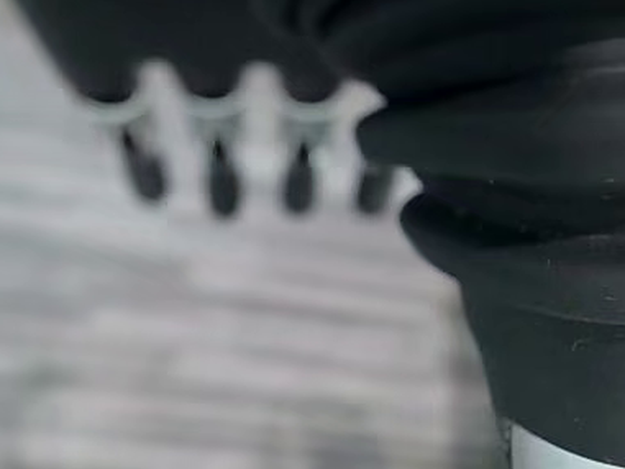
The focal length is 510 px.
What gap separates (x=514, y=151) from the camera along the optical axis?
0.234 feet

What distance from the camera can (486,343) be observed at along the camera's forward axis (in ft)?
0.33

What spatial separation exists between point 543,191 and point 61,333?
611mm

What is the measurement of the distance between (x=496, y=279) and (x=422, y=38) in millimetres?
37

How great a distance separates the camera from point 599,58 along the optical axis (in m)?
0.07

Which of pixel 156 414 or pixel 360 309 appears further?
pixel 360 309

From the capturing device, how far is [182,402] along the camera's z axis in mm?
579

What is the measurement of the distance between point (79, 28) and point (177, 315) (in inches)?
21.99

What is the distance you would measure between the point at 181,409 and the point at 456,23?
58.0 centimetres

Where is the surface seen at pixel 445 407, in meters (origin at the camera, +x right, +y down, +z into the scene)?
(0.176, 0.230, 0.667)

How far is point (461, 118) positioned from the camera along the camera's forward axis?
0.248 feet

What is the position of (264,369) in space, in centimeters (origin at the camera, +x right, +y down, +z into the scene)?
(-5.9, 16.9, 62.1)

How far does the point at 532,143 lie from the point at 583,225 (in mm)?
16

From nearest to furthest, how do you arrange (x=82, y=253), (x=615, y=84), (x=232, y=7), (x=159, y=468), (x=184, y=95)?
1. (x=615, y=84)
2. (x=232, y=7)
3. (x=184, y=95)
4. (x=159, y=468)
5. (x=82, y=253)

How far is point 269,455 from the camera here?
0.58m

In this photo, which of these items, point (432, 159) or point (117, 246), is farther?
point (117, 246)

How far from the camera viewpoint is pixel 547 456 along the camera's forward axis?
0.10 meters

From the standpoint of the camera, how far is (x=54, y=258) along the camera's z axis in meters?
0.61

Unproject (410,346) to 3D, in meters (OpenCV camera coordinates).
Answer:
(0.133, 0.153, 0.688)

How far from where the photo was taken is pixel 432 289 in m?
0.73

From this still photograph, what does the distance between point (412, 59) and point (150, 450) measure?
575 millimetres

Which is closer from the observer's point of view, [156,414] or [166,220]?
[156,414]

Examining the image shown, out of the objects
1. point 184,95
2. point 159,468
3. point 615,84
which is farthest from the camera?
point 159,468
